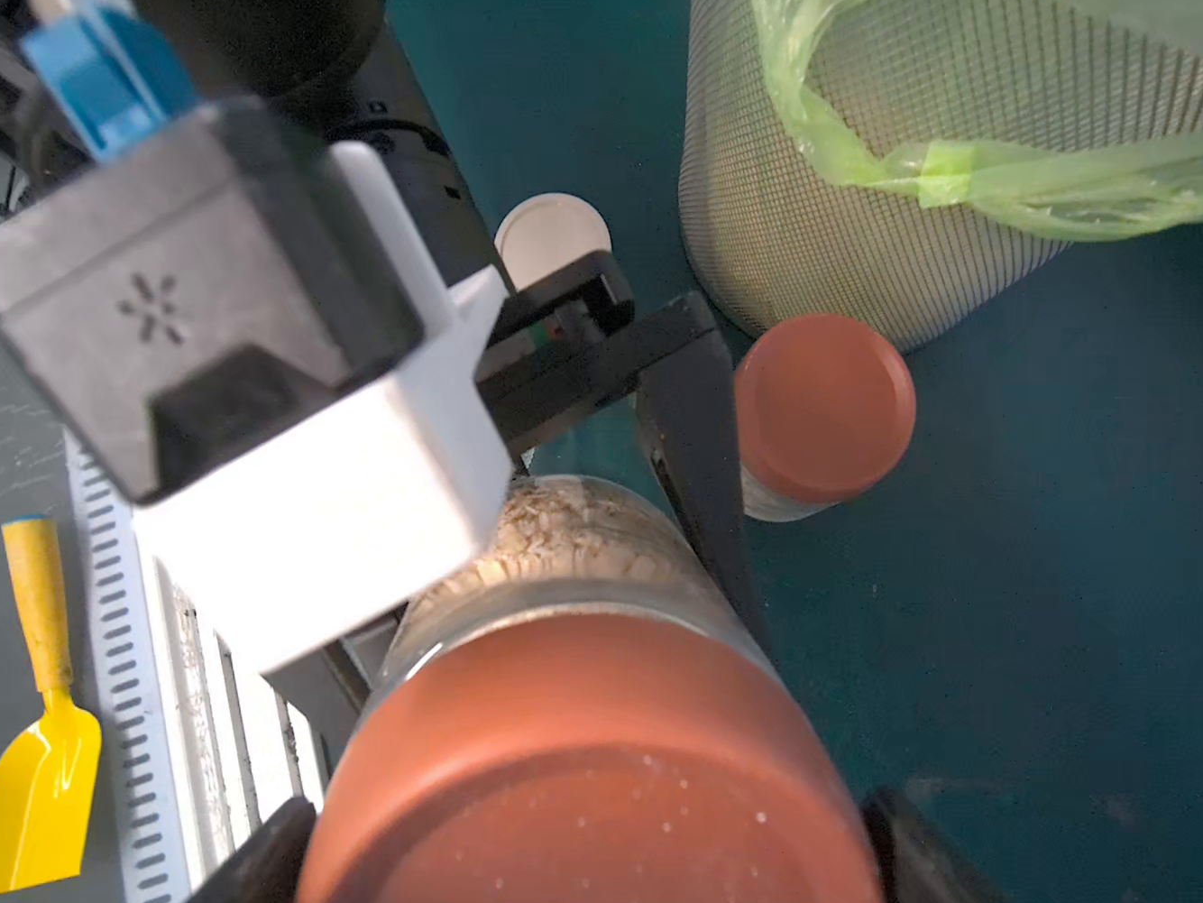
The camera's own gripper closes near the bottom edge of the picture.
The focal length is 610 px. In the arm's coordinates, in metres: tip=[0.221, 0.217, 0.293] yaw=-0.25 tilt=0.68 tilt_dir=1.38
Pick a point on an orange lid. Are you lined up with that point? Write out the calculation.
Orange lid: pixel (825, 384)
Going straight down, the gripper lands at: (574, 834)
Offset right in the image ≈ 0.108 m
Offset up in the image ≈ 0.136 m
Image right, in the arm's axes = (cos(yaw), sin(yaw)) = (cos(-0.25), sin(-0.25)) = (0.969, -0.247)
Image up, in the arm's axes = (-sin(yaw), cos(yaw)) = (0.247, 0.969)
Move = offset right × image right + offset up × image up = 0.108 × (0.969, -0.247) + 0.136 × (0.247, 0.969) = (0.138, 0.105) m
Target = tip + move = (0.221, 0.217) + (0.138, 0.105) = (0.359, 0.322) m
Length of the move = √(0.138² + 0.105²) = 0.173 m
Lined up (within 0.02 m)? 0.173 ≥ 0.02, so no
